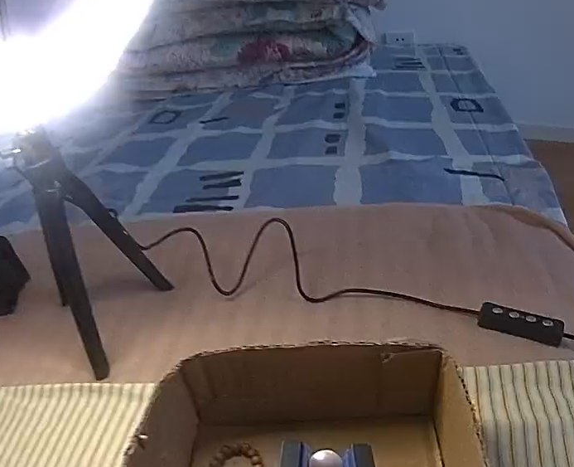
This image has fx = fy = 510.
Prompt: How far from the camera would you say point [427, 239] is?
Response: about 19.3 inches

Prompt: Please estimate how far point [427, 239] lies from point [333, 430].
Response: about 9.8 inches

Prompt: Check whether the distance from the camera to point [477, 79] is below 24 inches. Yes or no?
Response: no

